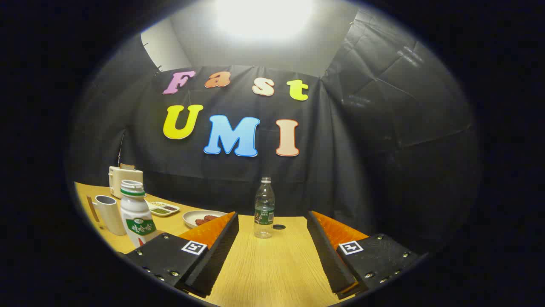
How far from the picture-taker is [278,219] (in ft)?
1.876

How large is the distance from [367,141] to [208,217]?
816 millimetres

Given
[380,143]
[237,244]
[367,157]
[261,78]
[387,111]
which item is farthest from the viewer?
[261,78]

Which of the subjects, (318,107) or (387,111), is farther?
(318,107)

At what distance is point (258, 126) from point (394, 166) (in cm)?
83.6

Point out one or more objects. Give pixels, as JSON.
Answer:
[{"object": "clear water bottle", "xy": [264, 207]}]

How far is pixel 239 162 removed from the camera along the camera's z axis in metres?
0.851

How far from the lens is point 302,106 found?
3.237ft

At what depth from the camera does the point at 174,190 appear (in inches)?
30.05

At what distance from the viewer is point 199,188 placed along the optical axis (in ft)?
2.589

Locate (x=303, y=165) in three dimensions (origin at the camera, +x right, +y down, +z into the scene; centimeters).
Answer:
(18.5, 5.1, 90.8)

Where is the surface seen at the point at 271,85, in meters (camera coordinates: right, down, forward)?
(-0.039, -0.686, 0.987)

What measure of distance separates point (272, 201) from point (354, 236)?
0.345 metres

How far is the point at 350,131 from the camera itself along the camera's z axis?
2.481ft

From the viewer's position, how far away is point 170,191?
2.488 ft

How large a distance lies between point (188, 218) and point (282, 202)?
57.5 cm

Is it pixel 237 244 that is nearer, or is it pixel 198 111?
pixel 237 244

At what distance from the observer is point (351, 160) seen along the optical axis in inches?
28.85
